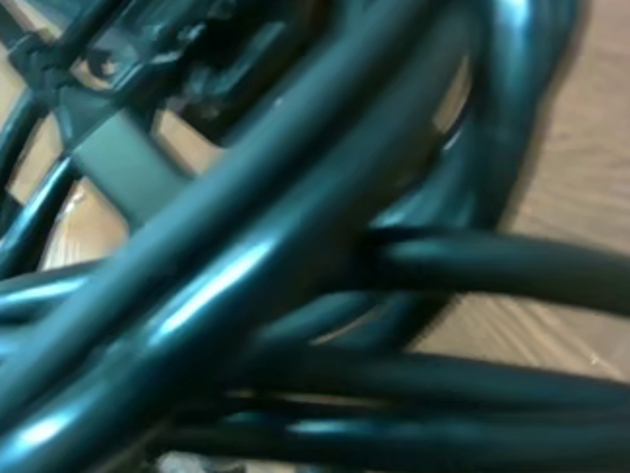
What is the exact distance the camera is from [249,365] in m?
0.043

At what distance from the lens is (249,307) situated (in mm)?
40

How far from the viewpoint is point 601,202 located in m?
0.435

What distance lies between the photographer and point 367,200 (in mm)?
43

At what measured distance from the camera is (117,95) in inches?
3.44

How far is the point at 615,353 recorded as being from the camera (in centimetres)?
35.9

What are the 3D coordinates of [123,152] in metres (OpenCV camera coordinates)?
(-0.027, -0.012, 0.085)

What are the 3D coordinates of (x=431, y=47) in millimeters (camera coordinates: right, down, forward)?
(9, -14, 49)

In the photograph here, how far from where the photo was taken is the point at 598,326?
0.375m

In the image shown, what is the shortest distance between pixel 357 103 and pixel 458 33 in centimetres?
1.2

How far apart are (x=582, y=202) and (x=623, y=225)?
0.035 metres

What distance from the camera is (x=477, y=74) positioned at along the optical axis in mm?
52

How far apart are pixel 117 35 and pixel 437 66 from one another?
6.0cm

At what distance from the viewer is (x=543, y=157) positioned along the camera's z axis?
49.0cm

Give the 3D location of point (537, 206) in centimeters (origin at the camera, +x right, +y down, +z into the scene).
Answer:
(15.2, -2.1, 46.0)

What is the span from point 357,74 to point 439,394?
0.88 inches

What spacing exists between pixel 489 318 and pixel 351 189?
0.387m

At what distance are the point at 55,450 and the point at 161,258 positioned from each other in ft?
0.056
